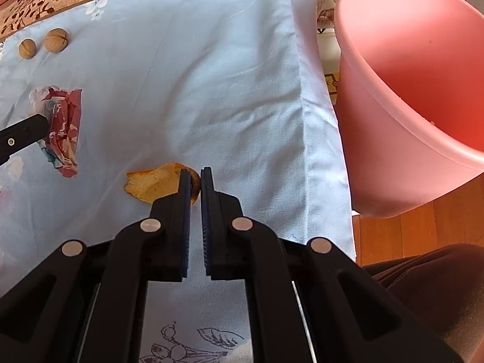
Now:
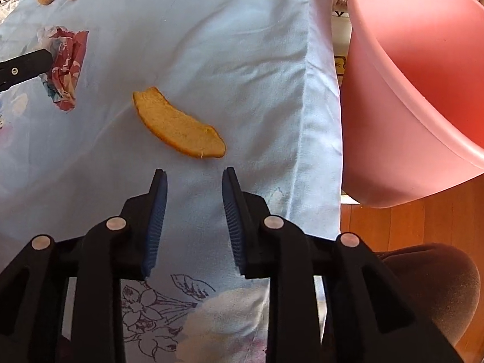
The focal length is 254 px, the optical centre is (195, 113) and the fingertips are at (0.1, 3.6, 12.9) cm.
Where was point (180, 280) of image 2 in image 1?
[207, 333]
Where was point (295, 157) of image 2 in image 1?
[304, 201]
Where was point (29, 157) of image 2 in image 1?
[33, 223]
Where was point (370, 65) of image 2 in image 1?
[361, 86]
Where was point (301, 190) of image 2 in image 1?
[314, 232]
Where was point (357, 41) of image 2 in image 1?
[347, 64]
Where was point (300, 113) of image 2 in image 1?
[303, 156]
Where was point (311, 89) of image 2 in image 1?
[310, 127]
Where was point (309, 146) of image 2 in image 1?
[316, 186]
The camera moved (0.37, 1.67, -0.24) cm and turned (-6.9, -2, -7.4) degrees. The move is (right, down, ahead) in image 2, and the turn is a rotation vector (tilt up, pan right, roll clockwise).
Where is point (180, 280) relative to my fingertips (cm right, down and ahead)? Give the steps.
Same point in image 1: (207, 333)
Lens distortion: too large to triangulate
Depth by eye ≈ 11.3 cm
Right of the camera ≈ -0.8 cm
Down from the camera ≈ 8.9 cm
From the fingertips = (right, down, depth) - fingertips = (-0.8, 8.9, 11.3) - (0.1, 3.6, 12.9) = (-0.9, 5.3, -1.6) cm
Between the fingers? no
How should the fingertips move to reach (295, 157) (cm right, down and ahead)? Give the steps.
Same point in image 1: (304, 201)
Lens distortion: too large to triangulate
Depth by eye ≈ 13.1 cm
Right of the camera ≈ 5.5 cm
Down from the camera ≈ 2.4 cm
From the fingertips = (right, down, depth) - fingertips = (5.5, 2.4, 13.1) - (0.1, 3.6, 12.9) = (5.4, -1.2, 0.2) cm
Between the fingers? no
